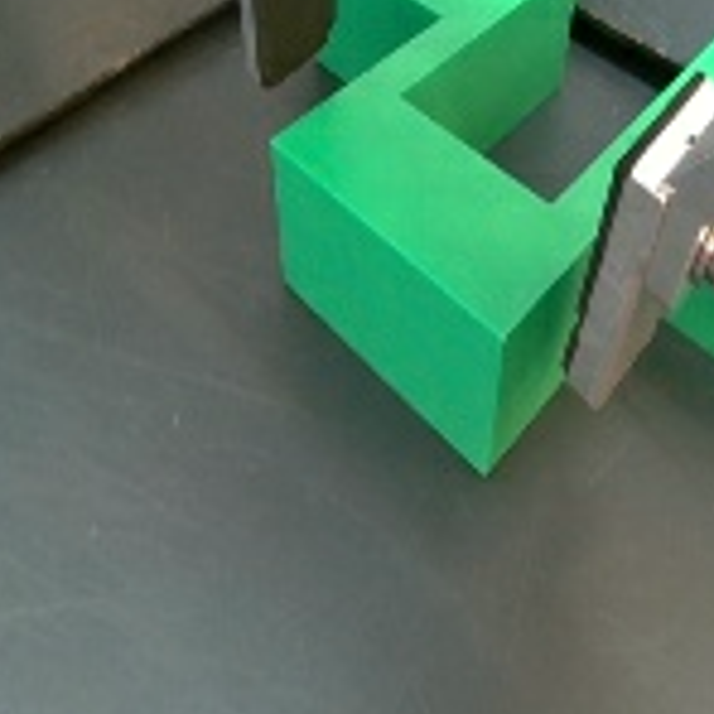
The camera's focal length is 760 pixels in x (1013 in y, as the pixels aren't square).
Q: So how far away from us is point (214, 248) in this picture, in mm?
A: roughly 185 mm
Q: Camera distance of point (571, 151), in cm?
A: roughly 20 cm
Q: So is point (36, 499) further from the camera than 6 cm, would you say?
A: yes
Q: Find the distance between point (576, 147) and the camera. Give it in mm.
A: roughly 204 mm
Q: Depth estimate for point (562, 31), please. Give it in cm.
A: roughly 21 cm
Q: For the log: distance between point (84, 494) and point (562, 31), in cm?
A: roughly 15 cm
